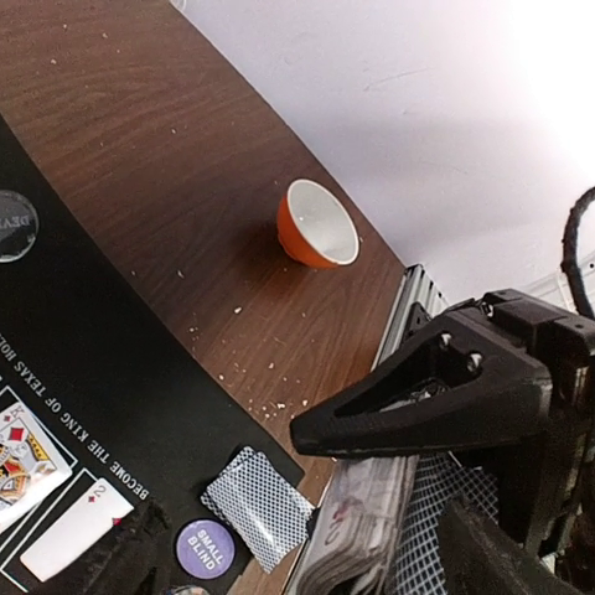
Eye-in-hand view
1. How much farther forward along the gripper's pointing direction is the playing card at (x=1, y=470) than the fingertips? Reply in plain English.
Only counting the approach direction, the playing card at (x=1, y=470) is forward of the fingertip plane by 7.7 cm.
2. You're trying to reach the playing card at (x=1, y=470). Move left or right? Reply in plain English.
Relative to my fingers, the playing card at (x=1, y=470) is on my left.
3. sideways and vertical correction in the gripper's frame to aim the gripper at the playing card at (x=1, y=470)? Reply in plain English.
In the end effector's frame, pointing the fingers straight at the playing card at (x=1, y=470) calls for a shift of 19.3 cm left and 9.2 cm down.
